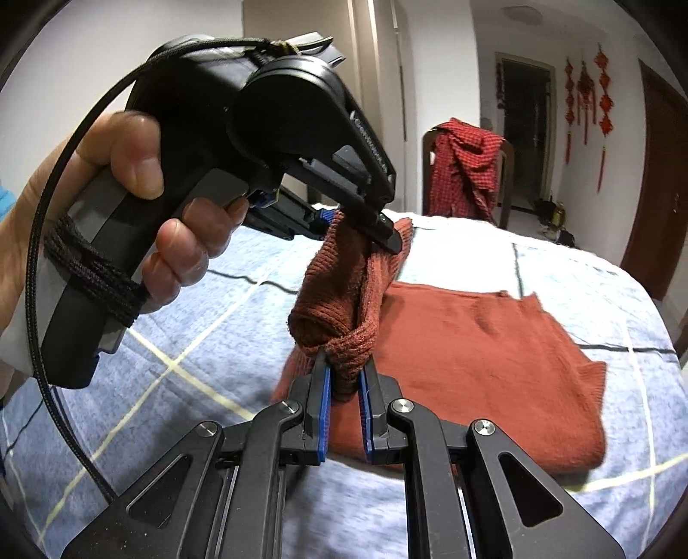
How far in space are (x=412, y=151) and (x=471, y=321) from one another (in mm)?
1290

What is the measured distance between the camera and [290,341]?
0.801 ft

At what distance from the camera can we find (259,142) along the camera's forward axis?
9.4 centimetres

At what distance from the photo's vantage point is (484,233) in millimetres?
379

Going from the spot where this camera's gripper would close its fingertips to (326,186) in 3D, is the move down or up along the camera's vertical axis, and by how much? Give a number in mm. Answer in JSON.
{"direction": "up", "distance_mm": 90}

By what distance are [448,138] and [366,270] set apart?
3.211 ft

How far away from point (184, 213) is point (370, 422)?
0.330 ft

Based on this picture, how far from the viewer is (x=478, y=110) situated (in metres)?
1.240

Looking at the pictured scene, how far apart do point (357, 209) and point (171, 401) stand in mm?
220

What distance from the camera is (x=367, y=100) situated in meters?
0.786

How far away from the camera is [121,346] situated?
0.786 ft

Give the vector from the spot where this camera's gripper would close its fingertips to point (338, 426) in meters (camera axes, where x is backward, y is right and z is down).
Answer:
(-0.025, -0.004, 0.052)

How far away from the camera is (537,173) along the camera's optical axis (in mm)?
2426

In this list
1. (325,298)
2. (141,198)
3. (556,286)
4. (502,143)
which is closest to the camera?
(141,198)

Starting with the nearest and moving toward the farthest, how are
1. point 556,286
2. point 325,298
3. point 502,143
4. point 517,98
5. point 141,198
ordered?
point 141,198, point 325,298, point 556,286, point 502,143, point 517,98

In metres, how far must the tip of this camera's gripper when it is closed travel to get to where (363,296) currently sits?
0.036

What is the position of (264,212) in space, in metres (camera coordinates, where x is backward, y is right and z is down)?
(-0.172, -0.054, -0.053)

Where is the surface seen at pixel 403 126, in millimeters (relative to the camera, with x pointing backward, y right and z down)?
(-1114, 306, -808)

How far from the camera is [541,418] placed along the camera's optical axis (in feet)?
0.449

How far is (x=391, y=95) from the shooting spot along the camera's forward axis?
0.871 m

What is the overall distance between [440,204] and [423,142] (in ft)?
0.876

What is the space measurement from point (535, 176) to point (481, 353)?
11.695 feet

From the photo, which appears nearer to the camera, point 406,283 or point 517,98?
point 406,283

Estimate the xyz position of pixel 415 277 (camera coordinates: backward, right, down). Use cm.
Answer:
(-30.6, 8.7, -1.4)

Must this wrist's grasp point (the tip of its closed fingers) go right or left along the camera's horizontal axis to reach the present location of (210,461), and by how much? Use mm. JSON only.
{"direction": "left", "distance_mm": 36}

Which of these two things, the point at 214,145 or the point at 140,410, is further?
the point at 140,410

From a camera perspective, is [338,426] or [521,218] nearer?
[338,426]
